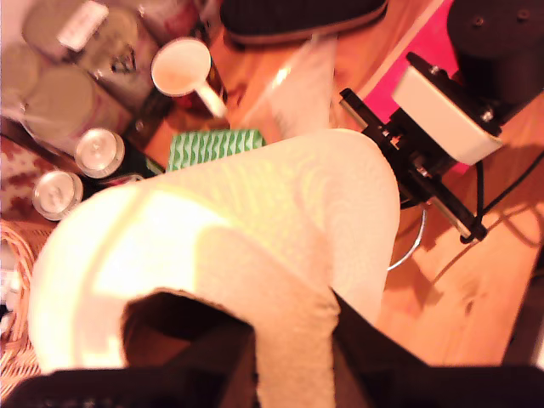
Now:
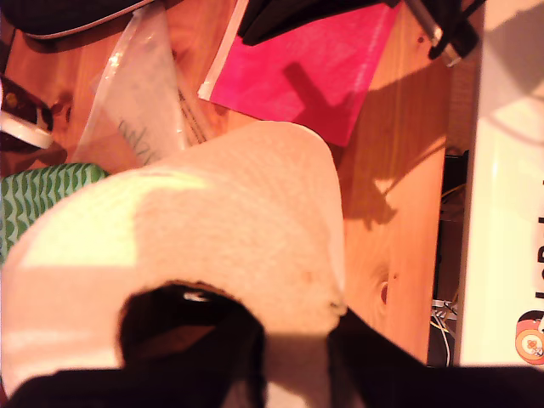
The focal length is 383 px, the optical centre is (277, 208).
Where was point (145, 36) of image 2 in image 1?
[316, 55]
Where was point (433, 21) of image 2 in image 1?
moved
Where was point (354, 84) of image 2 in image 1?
hidden
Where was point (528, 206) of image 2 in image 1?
out of view
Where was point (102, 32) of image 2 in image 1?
[283, 46]
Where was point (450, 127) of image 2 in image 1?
out of view
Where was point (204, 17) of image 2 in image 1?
[367, 50]
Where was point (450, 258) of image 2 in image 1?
[538, 295]
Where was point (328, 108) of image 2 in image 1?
hidden
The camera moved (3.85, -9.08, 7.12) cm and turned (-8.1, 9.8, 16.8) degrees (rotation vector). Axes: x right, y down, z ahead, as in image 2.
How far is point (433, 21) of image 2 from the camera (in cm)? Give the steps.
Same point in image 1: it moved, so can't triangulate
Depth ≈ 17.4 cm
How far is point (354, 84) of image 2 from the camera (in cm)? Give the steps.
Same point in image 1: hidden, so can't triangulate
Depth ≈ 40.5 cm
